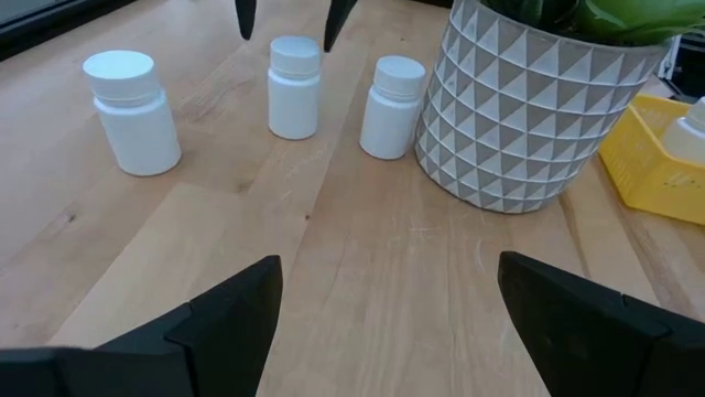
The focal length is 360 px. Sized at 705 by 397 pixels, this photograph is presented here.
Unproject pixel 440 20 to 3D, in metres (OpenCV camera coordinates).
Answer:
(0.133, -0.285, 0.557)

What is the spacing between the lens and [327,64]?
395mm

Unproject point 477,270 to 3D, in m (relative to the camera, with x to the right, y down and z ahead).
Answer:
(0.078, 0.043, 0.226)

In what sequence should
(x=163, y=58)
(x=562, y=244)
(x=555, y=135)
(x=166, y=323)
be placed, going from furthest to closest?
(x=163, y=58)
(x=562, y=244)
(x=555, y=135)
(x=166, y=323)

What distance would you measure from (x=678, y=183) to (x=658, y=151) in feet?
0.096

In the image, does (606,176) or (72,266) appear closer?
(72,266)

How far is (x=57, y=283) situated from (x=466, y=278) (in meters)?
0.224

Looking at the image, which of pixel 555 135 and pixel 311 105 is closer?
pixel 555 135

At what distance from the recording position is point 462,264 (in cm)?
22.8

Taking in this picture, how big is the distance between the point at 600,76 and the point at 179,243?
251 mm

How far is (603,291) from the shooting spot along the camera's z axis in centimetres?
7.5

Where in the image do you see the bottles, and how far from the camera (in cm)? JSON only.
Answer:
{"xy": [294, 85], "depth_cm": 25.3}

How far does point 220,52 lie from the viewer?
1.235ft

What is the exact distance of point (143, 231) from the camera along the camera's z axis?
0.209 meters

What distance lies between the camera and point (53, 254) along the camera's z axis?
191mm

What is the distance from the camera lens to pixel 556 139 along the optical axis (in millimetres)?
216

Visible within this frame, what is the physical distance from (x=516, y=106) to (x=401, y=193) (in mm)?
97

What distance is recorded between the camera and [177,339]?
60mm
